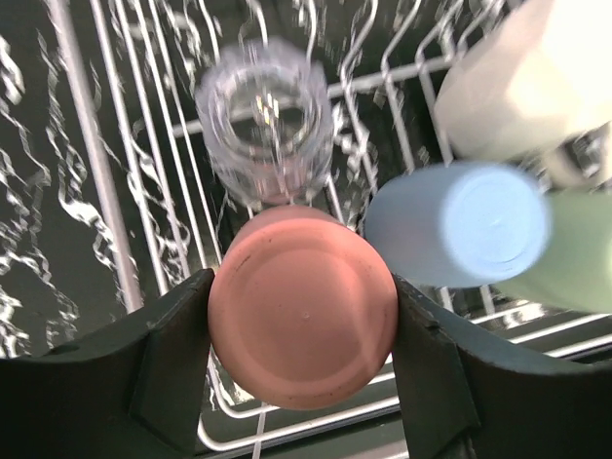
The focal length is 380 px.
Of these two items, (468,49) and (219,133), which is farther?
(468,49)

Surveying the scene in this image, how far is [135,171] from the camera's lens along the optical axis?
11.63 inches

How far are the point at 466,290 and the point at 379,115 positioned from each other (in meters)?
0.152

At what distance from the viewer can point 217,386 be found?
287 mm

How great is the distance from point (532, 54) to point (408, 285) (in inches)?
5.16

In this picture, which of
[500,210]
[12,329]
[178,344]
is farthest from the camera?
[12,329]

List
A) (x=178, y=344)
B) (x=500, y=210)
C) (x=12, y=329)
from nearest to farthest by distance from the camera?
1. (x=178, y=344)
2. (x=500, y=210)
3. (x=12, y=329)

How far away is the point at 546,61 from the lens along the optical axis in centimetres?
17.1

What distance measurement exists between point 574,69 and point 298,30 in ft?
0.665

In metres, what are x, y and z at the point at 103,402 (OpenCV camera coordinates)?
(-0.032, 0.028, 0.060)

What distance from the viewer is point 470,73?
0.738 ft

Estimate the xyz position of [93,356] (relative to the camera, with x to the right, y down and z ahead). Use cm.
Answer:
(-3.7, 2.2, 6.5)

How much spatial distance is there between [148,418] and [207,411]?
23.6 cm

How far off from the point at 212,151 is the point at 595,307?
20.9 cm

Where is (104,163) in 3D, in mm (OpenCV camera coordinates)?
(-157, -52, 296)

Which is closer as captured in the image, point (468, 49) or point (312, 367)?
point (312, 367)

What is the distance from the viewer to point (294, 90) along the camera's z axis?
184 millimetres

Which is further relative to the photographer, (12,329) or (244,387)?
(12,329)

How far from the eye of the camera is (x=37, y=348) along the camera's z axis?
28.9cm

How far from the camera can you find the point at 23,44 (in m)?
0.300

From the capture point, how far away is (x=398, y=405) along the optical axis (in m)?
0.288

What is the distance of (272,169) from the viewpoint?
0.596ft

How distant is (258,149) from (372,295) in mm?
100
